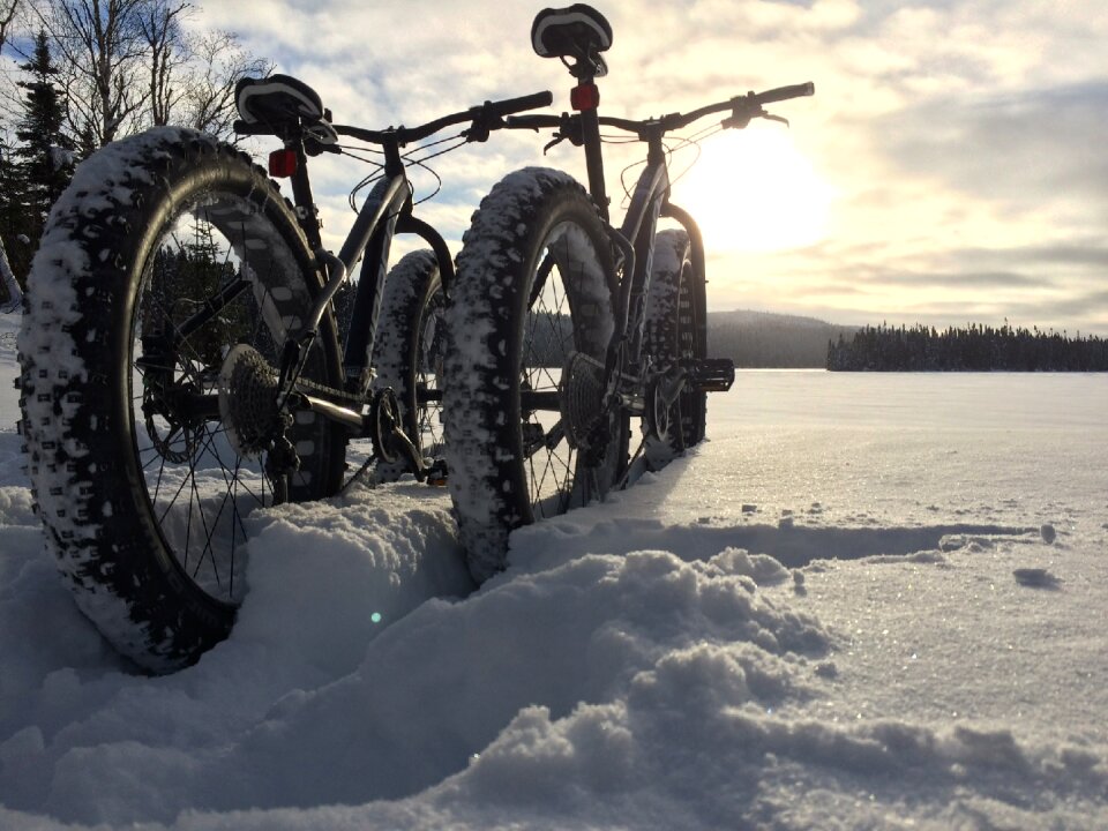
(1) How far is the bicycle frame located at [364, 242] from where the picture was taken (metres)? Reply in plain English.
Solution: Roughly 1.47 metres from the viewpoint.
